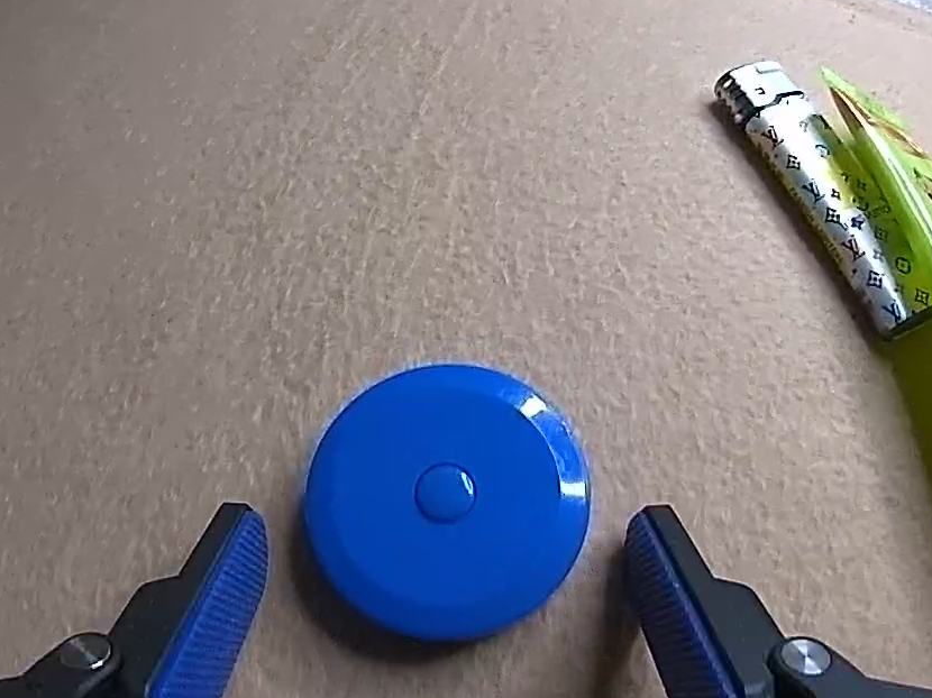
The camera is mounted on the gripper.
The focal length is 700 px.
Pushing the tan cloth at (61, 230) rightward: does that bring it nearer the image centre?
yes

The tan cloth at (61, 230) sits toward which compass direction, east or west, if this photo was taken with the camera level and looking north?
west

